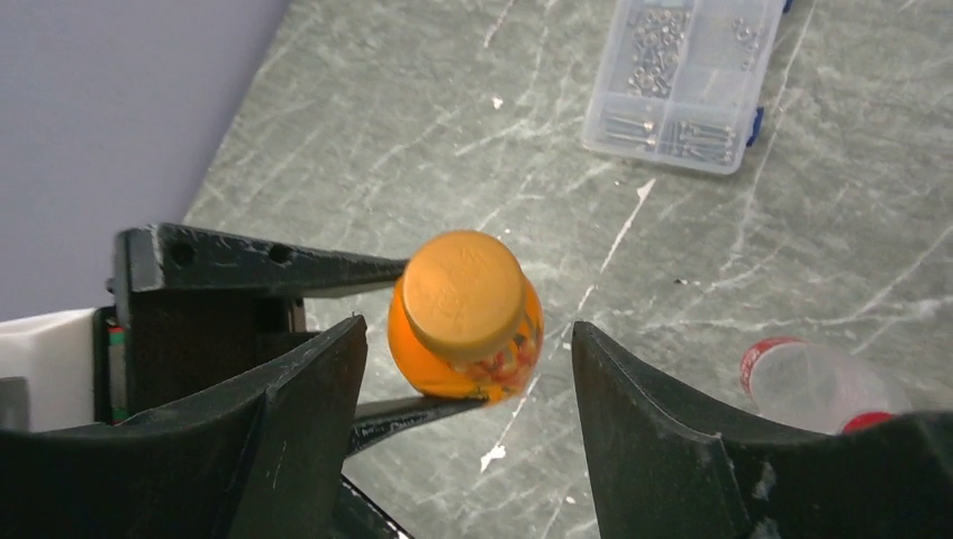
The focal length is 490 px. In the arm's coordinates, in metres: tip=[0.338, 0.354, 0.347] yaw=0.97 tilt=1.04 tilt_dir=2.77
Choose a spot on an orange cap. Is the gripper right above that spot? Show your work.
Orange cap: at (461, 289)
Spot straight below the gripper: (466, 328)
Gap right in the picture ≈ -0.001 m
Gap up in the picture ≈ 0.012 m
Picture right, in the arm's axes = (cos(yaw), sin(yaw)) = (cos(0.97), sin(0.97)) = (0.565, 0.825)
Picture up, in the arm's axes = (-sin(yaw), cos(yaw)) = (-0.825, 0.565)
Move = gap right × picture right + gap up × picture up = -0.001 × (0.565, 0.825) + 0.012 × (-0.825, 0.565) = (-0.010, 0.006) m
Goal = tip + move = (0.338, 0.354) + (-0.010, 0.006) = (0.328, 0.360) m
Length of the move = √((-0.010)² + 0.006²) = 0.012 m
Lined up (within 0.02 m)? 0.012 < 0.02, so yes
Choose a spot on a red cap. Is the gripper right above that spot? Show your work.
Red cap: at (745, 375)
Spot straight below the gripper: (466, 328)
Gap right in the picture ≈ 0.105 m
Gap up in the picture ≈ -0.035 m
Picture right, in the arm's axes = (cos(yaw), sin(yaw)) = (cos(0.97), sin(0.97)) = (0.565, 0.825)
Picture up, in the arm's axes = (-sin(yaw), cos(yaw)) = (-0.825, 0.565)
Move = gap right × picture right + gap up × picture up = 0.105 × (0.565, 0.825) + (-0.035) × (-0.825, 0.565) = (0.088, 0.067) m
Goal = tip + move = (0.338, 0.354) + (0.088, 0.067) = (0.426, 0.421) m
Length of the move = √(0.088² + 0.067²) = 0.111 m
Lined up (within 0.02 m)? 0.111 ≥ 0.02, so no
